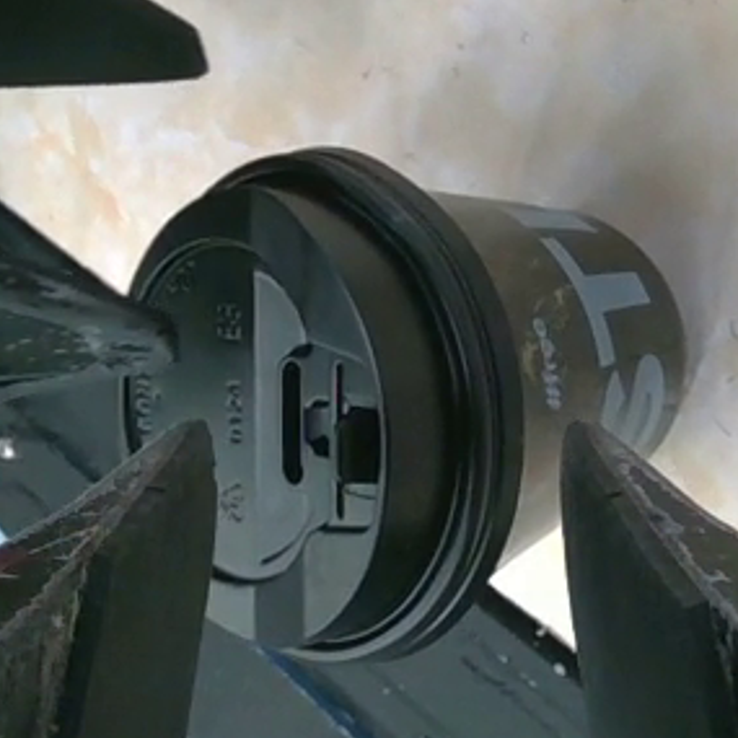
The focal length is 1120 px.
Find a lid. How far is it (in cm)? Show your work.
Location: (306, 363)
Edges: (252, 185), (320, 652)
Apparent size = √((320 - 252)² + (652 - 185)²) = 472 px
True size ≈ 7.7 cm
Depth = focal length × true size / apparent size = 1120 × 7.7 / 472 = 18.3 cm
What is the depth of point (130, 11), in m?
0.216
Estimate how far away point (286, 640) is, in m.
0.185
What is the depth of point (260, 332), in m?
0.188
